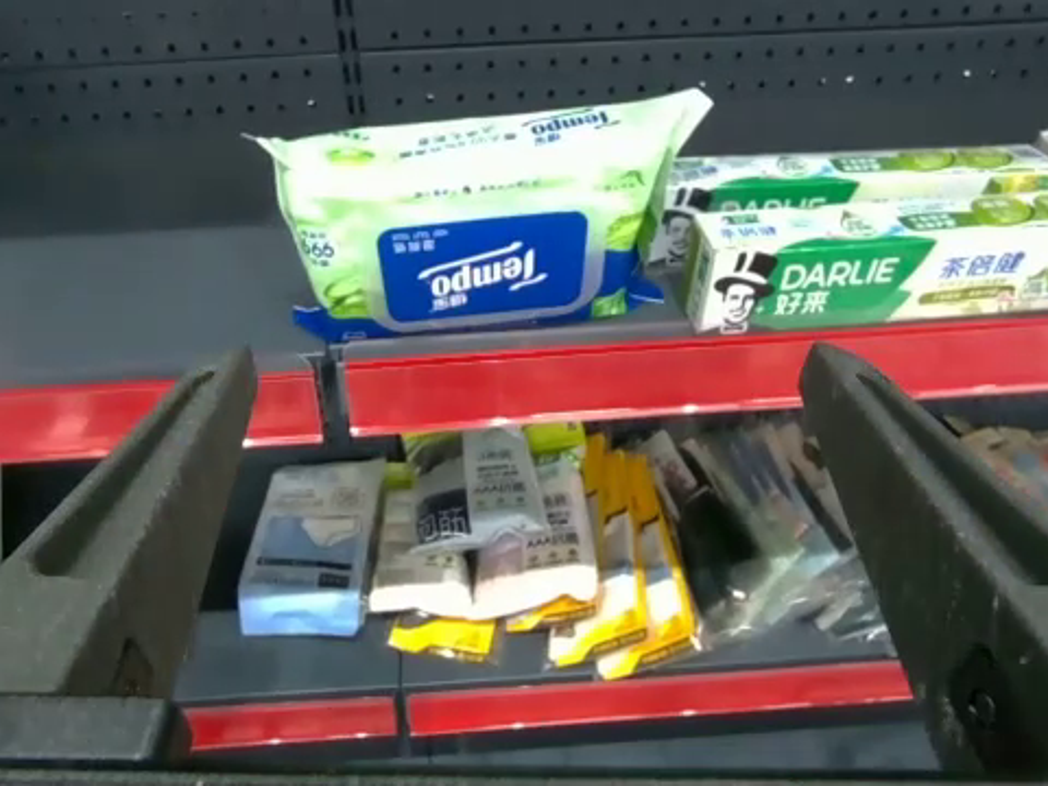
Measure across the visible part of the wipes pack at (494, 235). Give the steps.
True size ≈ 10.3 cm
Endpoints: (482, 118), (504, 324)
Apparent size = √((504 − 482)² + (324 − 118)²) = 207 px
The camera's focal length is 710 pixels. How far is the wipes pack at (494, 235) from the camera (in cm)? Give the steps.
Depth = focal length × true size ÷ apparent size = 710 × 10.3 ÷ 207 = 35.3 cm
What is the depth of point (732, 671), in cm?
82.0
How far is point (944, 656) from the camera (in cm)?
8.6
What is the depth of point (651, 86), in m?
0.571
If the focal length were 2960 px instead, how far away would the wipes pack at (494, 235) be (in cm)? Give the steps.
Depth = focal length × true size ÷ apparent size = 2960 × 10.3 ÷ 207 = 147.3 cm
